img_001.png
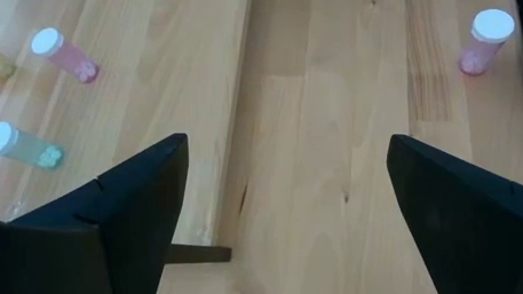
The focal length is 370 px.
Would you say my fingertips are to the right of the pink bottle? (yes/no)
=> yes
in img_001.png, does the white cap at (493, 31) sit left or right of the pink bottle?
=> right
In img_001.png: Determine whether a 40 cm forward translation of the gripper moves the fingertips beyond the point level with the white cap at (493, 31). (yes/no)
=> yes
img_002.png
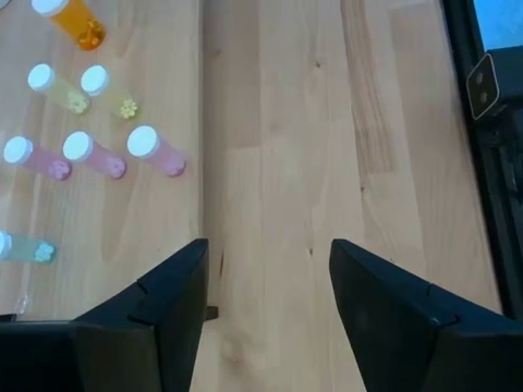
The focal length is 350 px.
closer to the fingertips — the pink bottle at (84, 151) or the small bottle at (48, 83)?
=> pink bottle
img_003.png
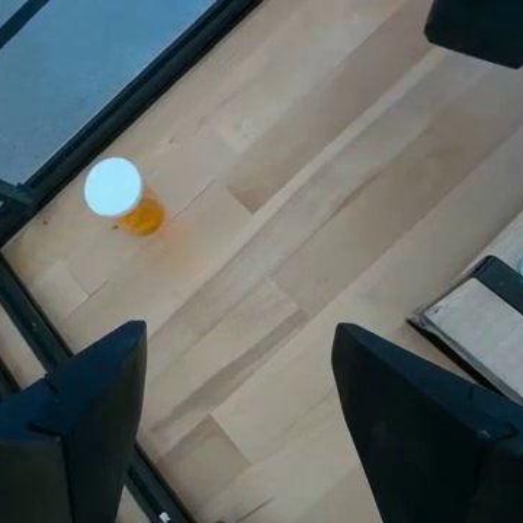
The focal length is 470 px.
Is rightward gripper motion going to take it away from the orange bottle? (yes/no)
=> yes
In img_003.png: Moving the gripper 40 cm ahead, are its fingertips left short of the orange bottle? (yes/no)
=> no
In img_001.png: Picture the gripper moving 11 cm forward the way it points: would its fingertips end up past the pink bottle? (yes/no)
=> no
